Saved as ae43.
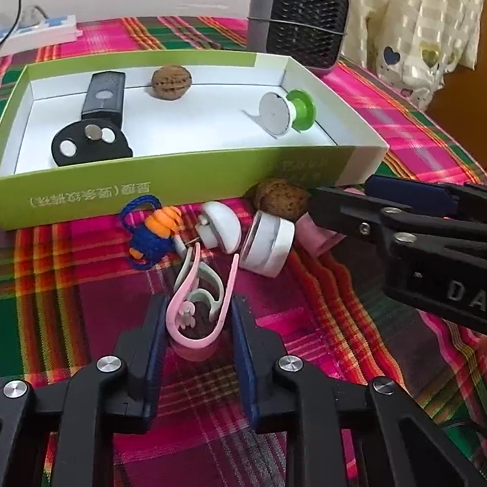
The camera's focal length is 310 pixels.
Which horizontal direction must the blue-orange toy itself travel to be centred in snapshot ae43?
Right.
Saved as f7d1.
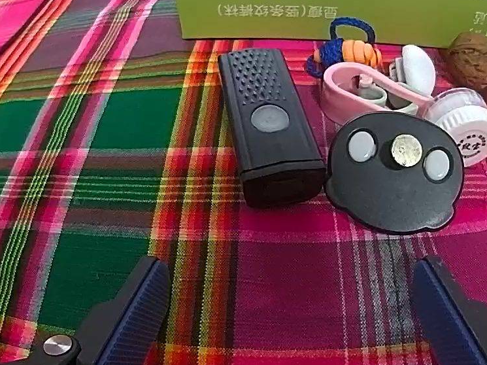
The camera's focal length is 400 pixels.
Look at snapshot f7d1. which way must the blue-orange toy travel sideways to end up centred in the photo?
Left.
